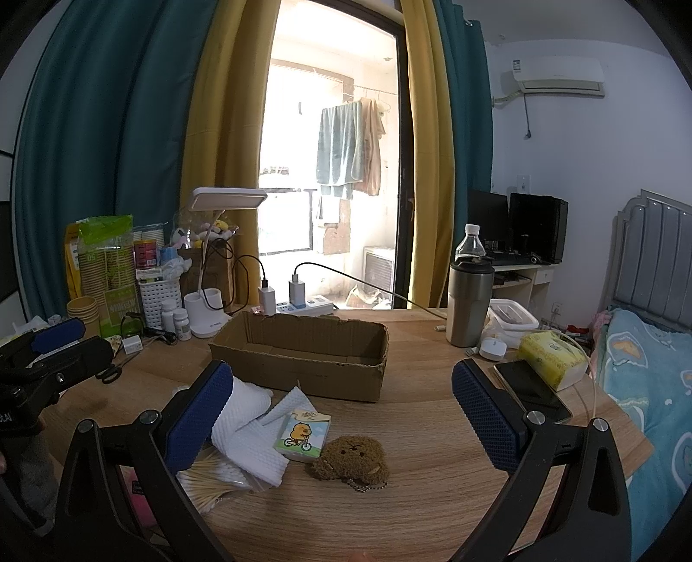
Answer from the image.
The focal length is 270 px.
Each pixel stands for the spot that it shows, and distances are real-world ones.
straight-line distance the point at (x=260, y=488) to the point at (x=296, y=210): 218.9 centimetres.
closer to viewer the point at (x=358, y=315) vs the point at (x=307, y=150): The point at (x=358, y=315).
straight-line distance the point at (x=319, y=250) to the point at (x=307, y=150): 85.6 centimetres.
dist the point at (x=358, y=315) to the point at (x=336, y=426): 35.3 centimetres.
the point at (x=336, y=426) depth from viewpoint: 29.9 centimetres.
the point at (x=296, y=210) or the point at (x=260, y=488) in front: The point at (x=260, y=488).
the point at (x=319, y=250) camera depth: 227.2 centimetres.
the point at (x=253, y=102) depth (from camera): 60.1 centimetres.
